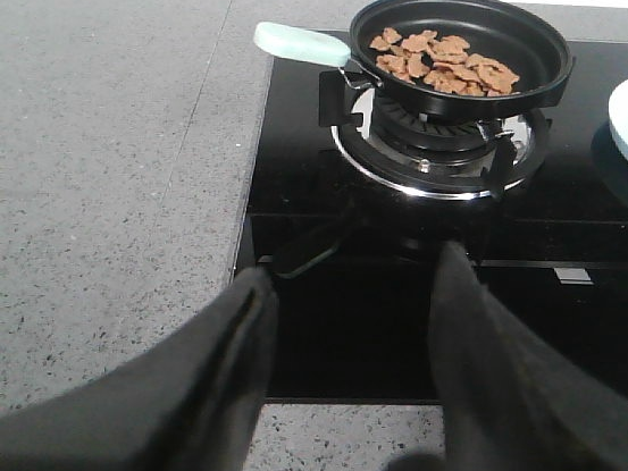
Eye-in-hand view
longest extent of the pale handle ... 63 mm.
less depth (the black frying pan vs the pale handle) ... The pale handle.
